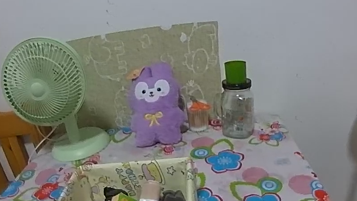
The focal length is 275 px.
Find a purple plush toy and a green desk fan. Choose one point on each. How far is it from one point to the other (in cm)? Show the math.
Purple plush toy: at (154, 105), depth ≈ 67.2 cm
Green desk fan: at (45, 96), depth ≈ 53.7 cm
Offset across the image ≈ 23.0 cm
Depth offset = 67.2 - 53.7 = 13.5 cm
Total distance = √(offset across the image² + depth offset²) = √(23.0² + 13.5²) = 26.7 cm
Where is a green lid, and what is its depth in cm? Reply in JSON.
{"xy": [235, 71], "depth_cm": 62.4}
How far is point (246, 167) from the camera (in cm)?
56.5
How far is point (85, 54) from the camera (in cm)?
72.6
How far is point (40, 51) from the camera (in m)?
0.504
